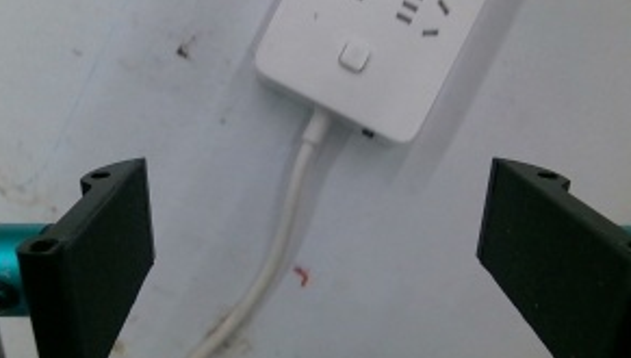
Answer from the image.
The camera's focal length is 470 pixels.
### Which has more distance from the camera: point 22,129 or point 5,272?
Point 22,129 is the more distant one.

### What's the z-distance of point 72,339 from the camera? No need to be exact.
Somewhere near 68 millimeters.

### I need to know if point 282,118 is closer than 500 millimeters to the camera.
yep

